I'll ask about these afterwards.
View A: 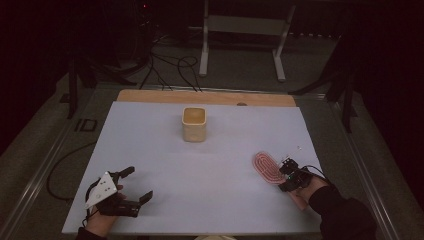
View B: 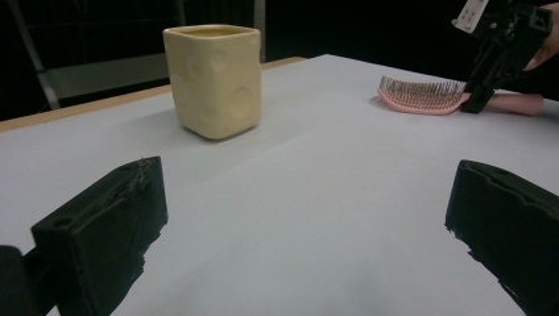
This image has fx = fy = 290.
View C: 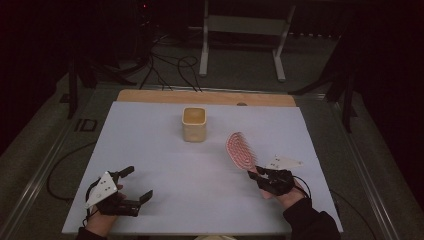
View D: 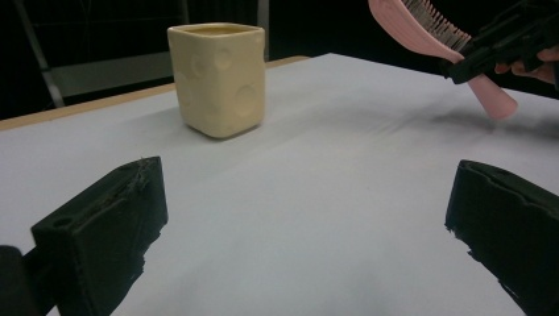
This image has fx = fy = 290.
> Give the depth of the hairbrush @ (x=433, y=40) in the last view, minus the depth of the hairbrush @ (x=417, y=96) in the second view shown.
-12.1 centimeters
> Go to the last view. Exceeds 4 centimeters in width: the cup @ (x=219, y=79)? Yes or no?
yes
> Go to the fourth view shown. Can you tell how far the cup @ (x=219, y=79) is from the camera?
about 27.8 centimeters
